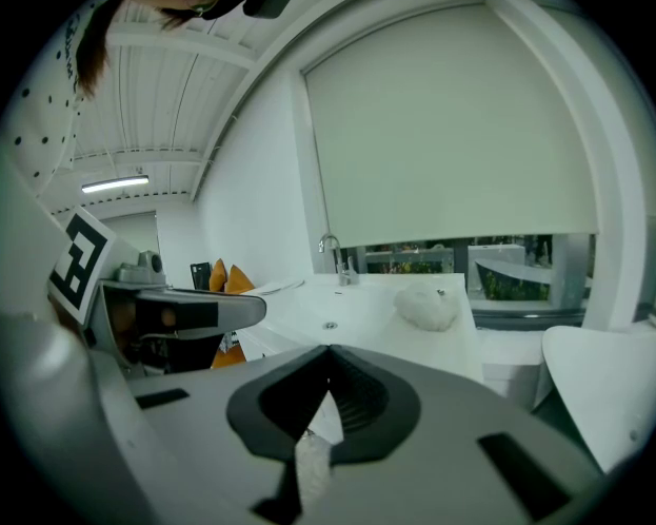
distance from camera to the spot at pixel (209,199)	232cm.
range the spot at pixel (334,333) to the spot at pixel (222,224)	222cm.
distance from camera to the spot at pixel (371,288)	67cm.
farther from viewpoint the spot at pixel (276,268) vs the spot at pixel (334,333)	The spot at pixel (276,268).
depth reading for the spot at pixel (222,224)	194cm.
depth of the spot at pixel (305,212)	94cm.
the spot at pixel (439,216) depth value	63cm.
